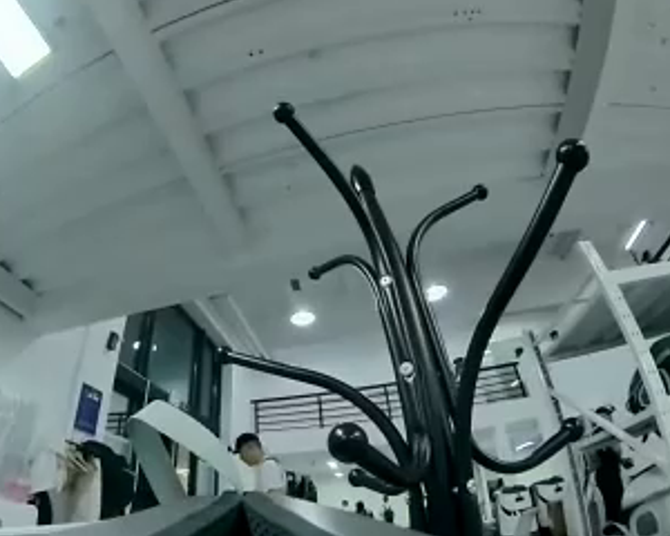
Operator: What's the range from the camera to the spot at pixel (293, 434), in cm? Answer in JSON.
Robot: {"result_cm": 435.6}
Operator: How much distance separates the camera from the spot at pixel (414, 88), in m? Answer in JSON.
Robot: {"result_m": 1.565}
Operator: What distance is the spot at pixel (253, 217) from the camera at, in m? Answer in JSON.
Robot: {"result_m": 1.985}
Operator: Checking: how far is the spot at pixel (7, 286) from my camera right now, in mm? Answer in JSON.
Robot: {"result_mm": 1783}
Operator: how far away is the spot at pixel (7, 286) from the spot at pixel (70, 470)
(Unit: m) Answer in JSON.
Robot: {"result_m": 1.540}
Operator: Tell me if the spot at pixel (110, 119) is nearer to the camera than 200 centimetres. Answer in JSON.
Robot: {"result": true}
